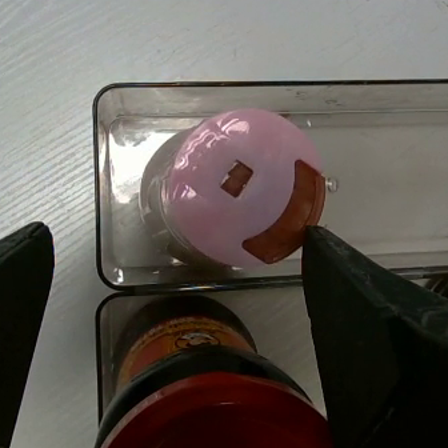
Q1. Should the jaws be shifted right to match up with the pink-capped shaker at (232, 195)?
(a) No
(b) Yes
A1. (b)

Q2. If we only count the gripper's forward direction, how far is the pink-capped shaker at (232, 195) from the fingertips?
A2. 0.9cm

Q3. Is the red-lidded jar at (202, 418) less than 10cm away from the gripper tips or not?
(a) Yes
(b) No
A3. (a)

